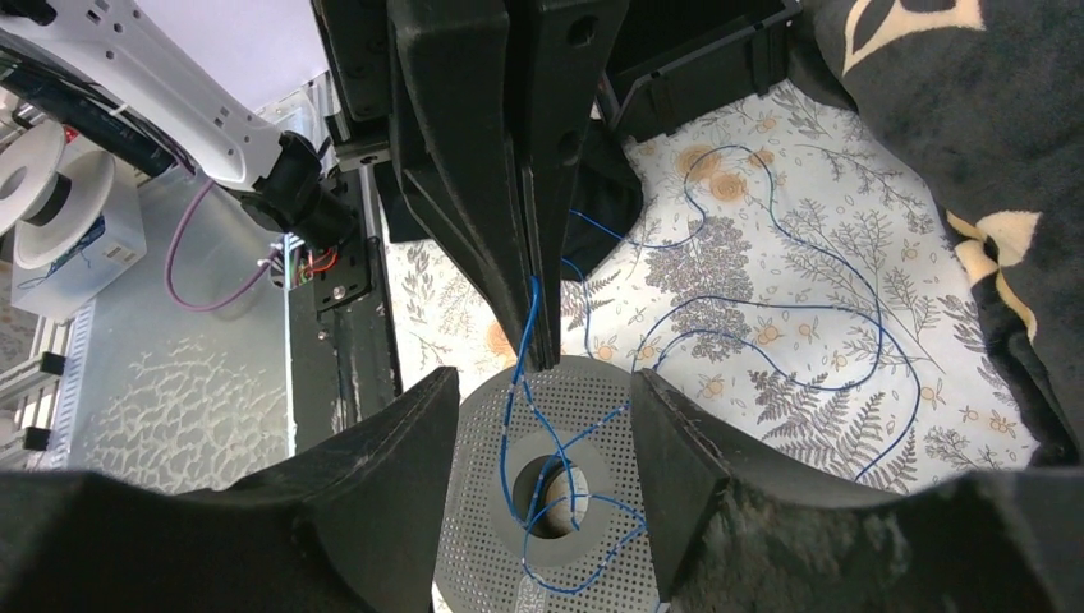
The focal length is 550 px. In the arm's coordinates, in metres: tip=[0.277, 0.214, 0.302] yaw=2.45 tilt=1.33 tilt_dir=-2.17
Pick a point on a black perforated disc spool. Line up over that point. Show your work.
Black perforated disc spool: pixel (483, 581)
Where the gripper would land: (693, 500)
Offset right in the picture ≈ -0.134 m
Offset up in the picture ≈ -0.053 m
Picture right, in the arm's axes = (cos(yaw), sin(yaw)) = (cos(2.45), sin(2.45)) = (-0.770, 0.638)
Picture up, in the arm's axes = (-sin(yaw), cos(yaw)) = (-0.638, -0.770)
Move = offset right × picture right + offset up × picture up = -0.134 × (-0.770, 0.638) + (-0.053) × (-0.638, -0.770) = (0.137, -0.045) m
Target = tip + move = (0.277, 0.214) + (0.137, -0.045) = (0.414, 0.169) m
Distance to move = √(0.137² + (-0.045)²) = 0.144 m
Lined up already (within 0.02 m)? 0.144 ≥ 0.02, so no
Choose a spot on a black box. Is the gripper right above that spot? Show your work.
Black box: pixel (698, 56)
Where the gripper would land: (693, 500)
Offset right in the picture ≈ 0.055 m
Offset up in the picture ≈ 0.341 m
Picture right, in the arm's axes = (cos(yaw), sin(yaw)) = (cos(2.45), sin(2.45)) = (-0.770, 0.638)
Picture up, in the arm's axes = (-sin(yaw), cos(yaw)) = (-0.638, -0.770)
Move = offset right × picture right + offset up × picture up = 0.055 × (-0.770, 0.638) + 0.341 × (-0.638, -0.770) = (-0.260, -0.227) m
Target = tip + move = (0.277, 0.214) + (-0.260, -0.227) = (0.017, -0.013) m
Distance to move = √((-0.260)² + (-0.227)²) = 0.345 m
Lined up (within 0.02 m)? 0.345 ≥ 0.02, so no
